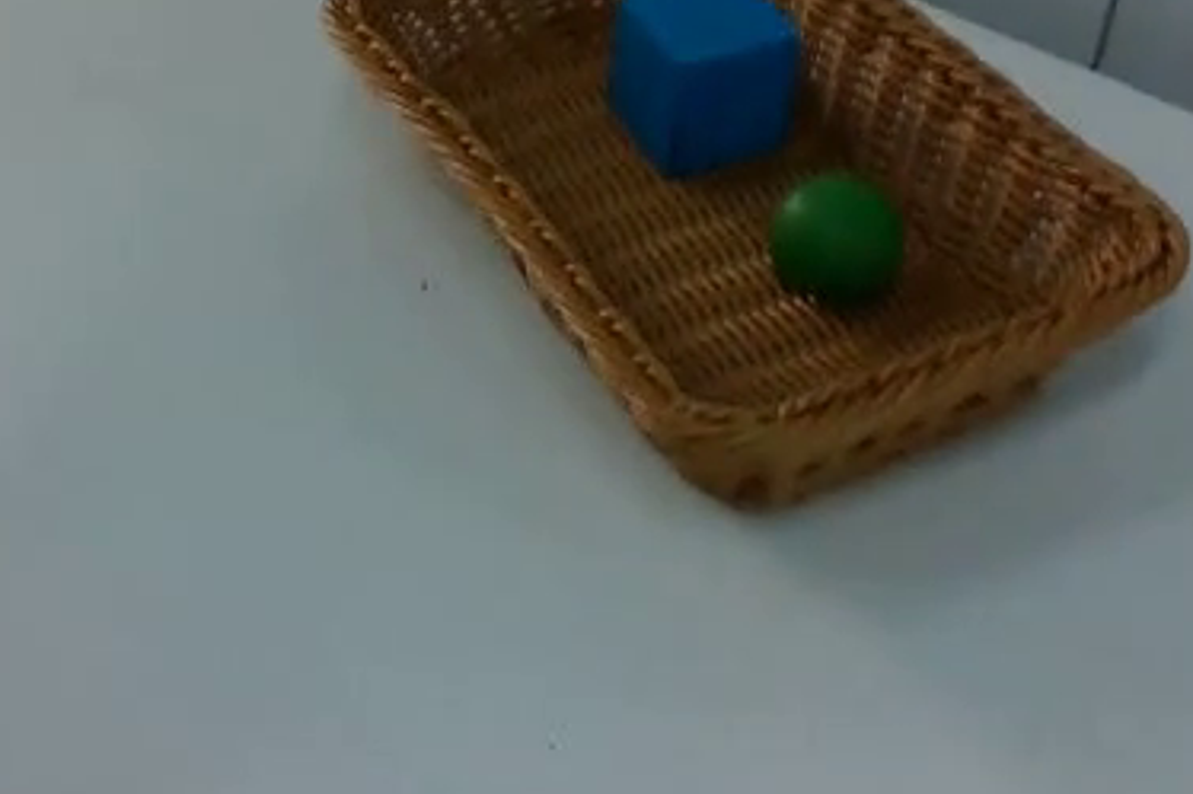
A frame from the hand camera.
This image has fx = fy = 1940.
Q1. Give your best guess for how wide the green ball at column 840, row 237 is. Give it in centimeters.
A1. I'd say 4.3 cm.

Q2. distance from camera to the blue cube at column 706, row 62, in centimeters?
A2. Roughly 68.7 cm from the viewpoint.

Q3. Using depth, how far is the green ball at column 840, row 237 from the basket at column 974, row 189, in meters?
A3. Just about 0.065 m.

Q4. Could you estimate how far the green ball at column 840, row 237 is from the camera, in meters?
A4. That's 0.651 m.

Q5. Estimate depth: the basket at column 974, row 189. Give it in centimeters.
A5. 68.2 cm.

